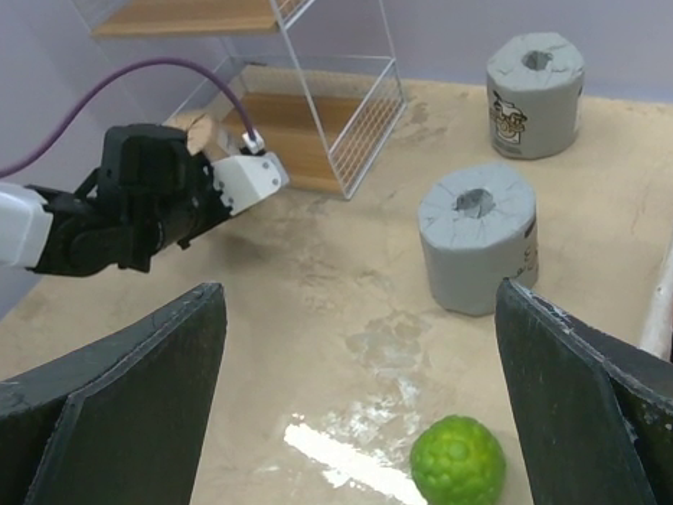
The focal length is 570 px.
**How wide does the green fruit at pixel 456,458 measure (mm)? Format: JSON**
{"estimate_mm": 73}

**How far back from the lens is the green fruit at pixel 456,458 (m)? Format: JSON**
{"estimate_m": 0.419}

